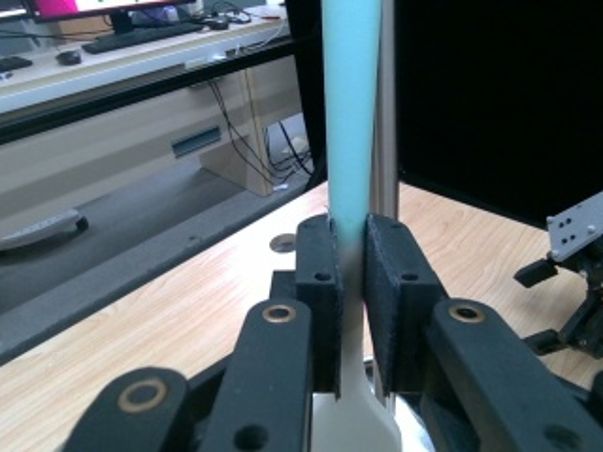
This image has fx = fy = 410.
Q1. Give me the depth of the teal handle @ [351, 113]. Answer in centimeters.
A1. 8 centimeters

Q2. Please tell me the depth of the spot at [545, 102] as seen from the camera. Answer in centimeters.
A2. 90 centimeters

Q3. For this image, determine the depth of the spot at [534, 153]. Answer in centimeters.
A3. 97 centimeters

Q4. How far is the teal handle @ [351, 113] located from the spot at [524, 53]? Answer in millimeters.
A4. 994 millimeters

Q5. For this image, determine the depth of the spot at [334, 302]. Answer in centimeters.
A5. 8 centimeters

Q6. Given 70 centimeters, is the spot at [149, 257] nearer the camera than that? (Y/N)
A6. N

